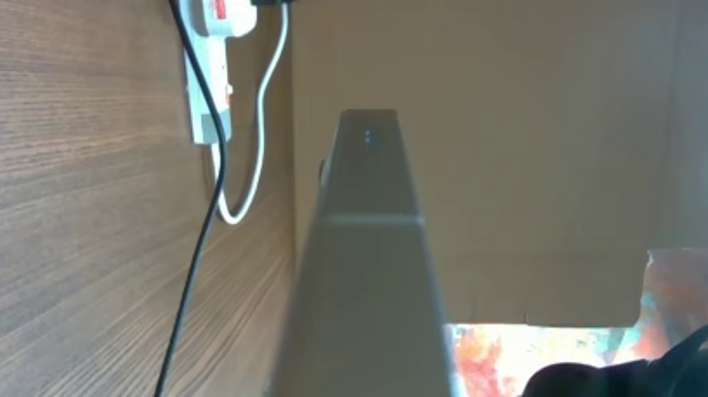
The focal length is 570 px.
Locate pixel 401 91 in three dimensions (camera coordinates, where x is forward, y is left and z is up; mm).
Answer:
(943, -80, 176)

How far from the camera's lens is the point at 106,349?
38.4 centimetres

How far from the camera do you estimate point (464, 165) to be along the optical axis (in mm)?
960

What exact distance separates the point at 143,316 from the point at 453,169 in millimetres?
638

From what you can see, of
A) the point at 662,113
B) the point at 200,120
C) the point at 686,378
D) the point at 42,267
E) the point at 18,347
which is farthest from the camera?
the point at 662,113

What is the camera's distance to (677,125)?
3.035ft

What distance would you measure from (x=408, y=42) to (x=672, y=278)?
2159mm

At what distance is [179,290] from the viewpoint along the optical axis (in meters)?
0.51

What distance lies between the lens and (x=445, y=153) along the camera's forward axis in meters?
0.96

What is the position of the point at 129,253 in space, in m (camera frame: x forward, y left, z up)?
(0.417, 0.165, -0.041)

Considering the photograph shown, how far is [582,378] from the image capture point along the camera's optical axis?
0.779ft

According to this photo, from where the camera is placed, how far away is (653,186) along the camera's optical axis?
3.121ft

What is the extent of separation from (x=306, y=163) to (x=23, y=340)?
70.9cm

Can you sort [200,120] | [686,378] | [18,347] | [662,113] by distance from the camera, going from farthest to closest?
[662,113] → [200,120] → [18,347] → [686,378]

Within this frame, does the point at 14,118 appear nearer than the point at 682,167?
Yes

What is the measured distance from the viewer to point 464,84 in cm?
93.0

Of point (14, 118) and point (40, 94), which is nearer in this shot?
point (14, 118)

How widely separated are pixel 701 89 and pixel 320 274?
1.03 m

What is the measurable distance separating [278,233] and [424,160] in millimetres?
276

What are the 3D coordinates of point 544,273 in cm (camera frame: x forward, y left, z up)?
(100.0, -34.4, -13.5)

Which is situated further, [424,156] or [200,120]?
[424,156]

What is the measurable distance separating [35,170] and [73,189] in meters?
0.04

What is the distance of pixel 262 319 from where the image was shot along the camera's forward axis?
809 mm
